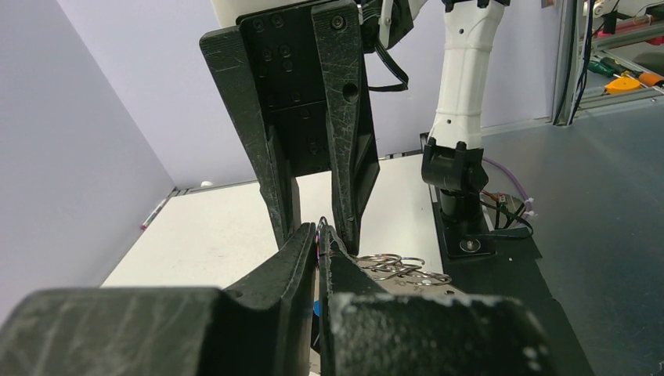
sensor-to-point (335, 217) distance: 16.6 cm.
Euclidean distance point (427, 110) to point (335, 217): 69.8 cm.
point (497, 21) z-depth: 42.7 cm.
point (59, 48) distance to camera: 74.8 cm.
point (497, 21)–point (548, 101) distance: 39.8 cm.
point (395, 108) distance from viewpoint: 80.3 cm.
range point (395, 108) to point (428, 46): 15.2 cm.
